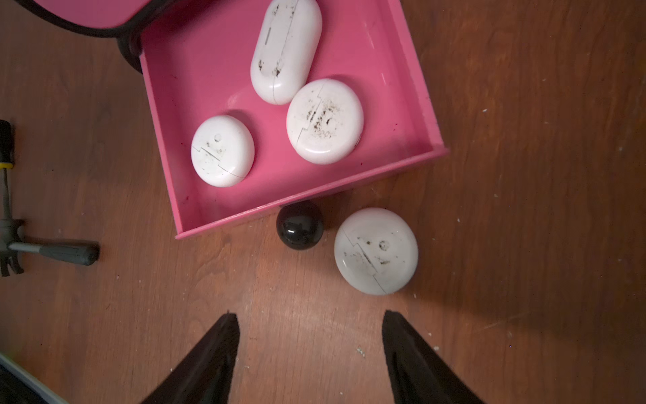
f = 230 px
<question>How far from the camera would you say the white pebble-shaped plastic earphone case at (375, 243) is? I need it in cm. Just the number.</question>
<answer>13.2</answer>
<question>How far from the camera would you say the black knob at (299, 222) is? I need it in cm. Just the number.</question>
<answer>13.7</answer>
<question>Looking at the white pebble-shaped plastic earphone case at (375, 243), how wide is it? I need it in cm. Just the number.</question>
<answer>4.8</answer>
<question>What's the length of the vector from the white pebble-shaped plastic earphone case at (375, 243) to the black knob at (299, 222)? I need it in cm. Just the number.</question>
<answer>4.6</answer>
